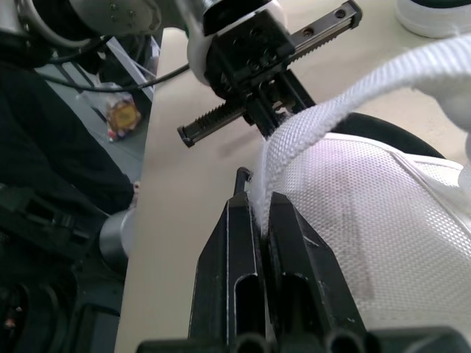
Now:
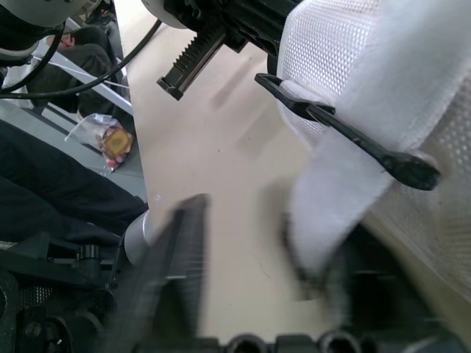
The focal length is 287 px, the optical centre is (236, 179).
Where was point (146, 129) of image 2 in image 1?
[156, 151]
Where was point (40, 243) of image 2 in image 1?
[24, 197]
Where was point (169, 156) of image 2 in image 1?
[167, 185]
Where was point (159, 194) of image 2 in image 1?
[148, 215]
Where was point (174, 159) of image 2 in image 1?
[169, 190]
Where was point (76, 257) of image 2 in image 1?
[51, 221]
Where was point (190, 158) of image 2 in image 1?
[183, 195]
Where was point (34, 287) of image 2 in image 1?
[6, 239]
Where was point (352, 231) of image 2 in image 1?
on the gripper
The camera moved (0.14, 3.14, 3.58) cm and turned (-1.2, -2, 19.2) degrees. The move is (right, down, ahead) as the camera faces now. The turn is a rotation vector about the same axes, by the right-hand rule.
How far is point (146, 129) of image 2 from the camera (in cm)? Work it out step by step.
Same point in image 1: (156, 151)
Lens distortion: small
Without the rotation = (156, 151) rotated by (1.2, 2, -19.2) degrees = (161, 171)
Disparity in y = 171 - 129 = 42 px
Pixels from centre = 171 - 179 = -8 px
Depth = (focal length × move down - pixels from centre × move ahead) / disparity = (287 × 3.14 - (-8) × 3.58) / 42 = (901.18 - (-28.64)) / 42 = 929.82 / 42 = 22.1 cm
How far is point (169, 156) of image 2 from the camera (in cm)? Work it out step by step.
Same point in image 1: (167, 185)
Lens distortion: small
Without the rotation = (167, 185) rotated by (1.2, 2, -19.2) degrees = (182, 200)
Disparity in y = 200 - 156 = 44 px
Pixels from centre = 200 - 179 = 21 px
Depth = (focal length × move down - pixels from centre × move ahead) / disparity = (287 × 3.14 - 21 × 3.58) / 44 = (901.18 - 75.18) / 44 = 826 / 44 = 18.8 cm
